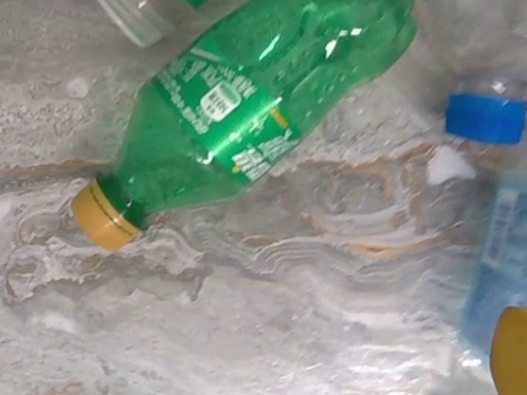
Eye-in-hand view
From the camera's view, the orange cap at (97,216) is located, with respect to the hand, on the left.
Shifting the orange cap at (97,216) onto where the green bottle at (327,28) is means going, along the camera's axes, 9.1 cm to the right, 7.5 cm up and 1.3 cm back.
